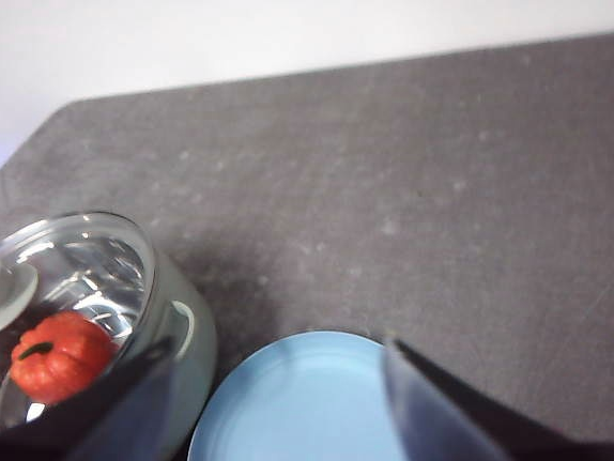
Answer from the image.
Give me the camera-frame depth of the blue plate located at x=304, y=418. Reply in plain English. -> About 40 cm from the camera.
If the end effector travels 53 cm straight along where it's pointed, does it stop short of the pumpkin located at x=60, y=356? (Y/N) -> N
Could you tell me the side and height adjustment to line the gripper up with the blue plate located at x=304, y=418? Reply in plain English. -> You'd go 2 cm right and 20 cm down.
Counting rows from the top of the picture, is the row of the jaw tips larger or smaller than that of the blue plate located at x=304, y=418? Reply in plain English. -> The row number is smaller for the jaw tips.
